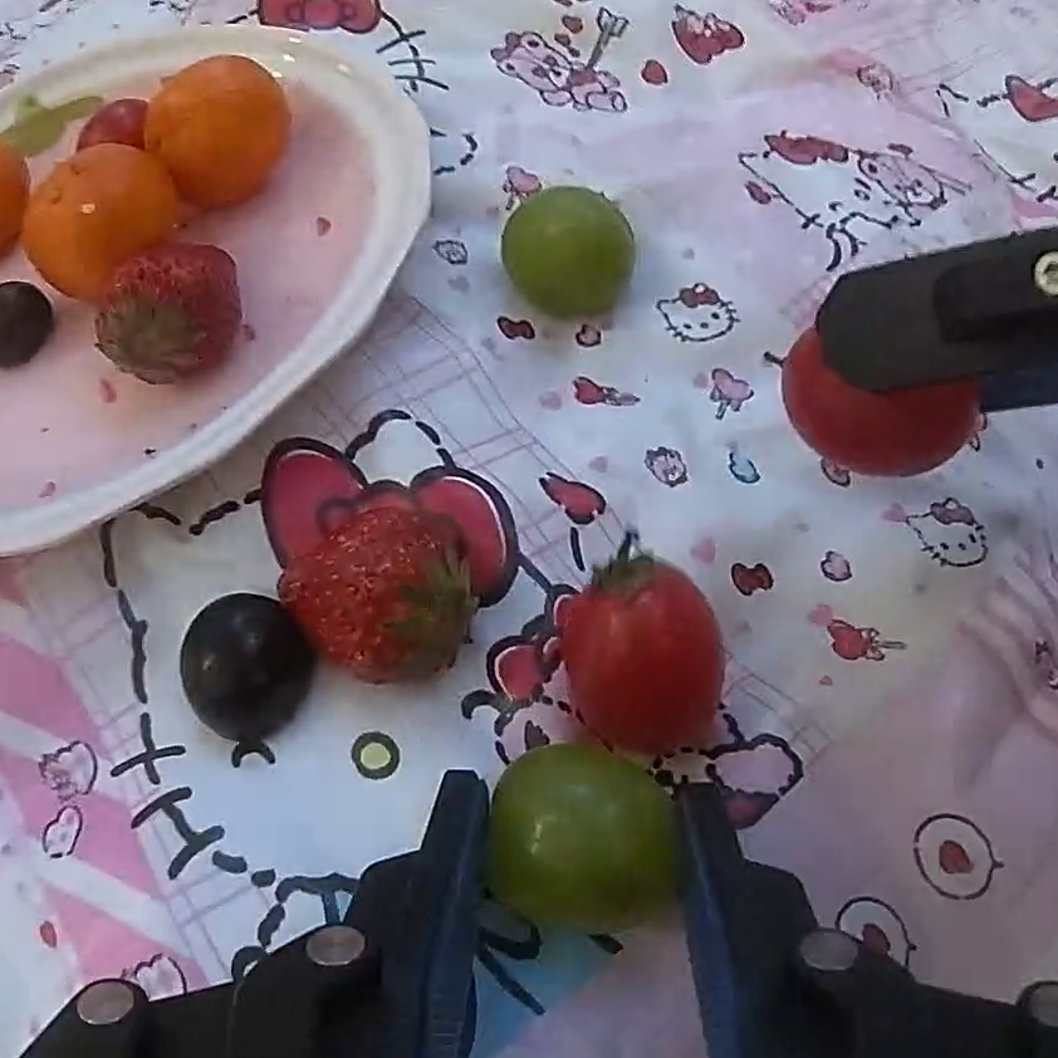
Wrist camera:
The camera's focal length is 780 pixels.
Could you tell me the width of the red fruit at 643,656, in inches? 1.0
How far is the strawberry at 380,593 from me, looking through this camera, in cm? 12.3
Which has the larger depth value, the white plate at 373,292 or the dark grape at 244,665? white plate
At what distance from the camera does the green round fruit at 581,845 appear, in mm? 108
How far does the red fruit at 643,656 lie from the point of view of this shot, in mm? 120
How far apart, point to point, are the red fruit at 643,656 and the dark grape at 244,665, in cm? 7.1
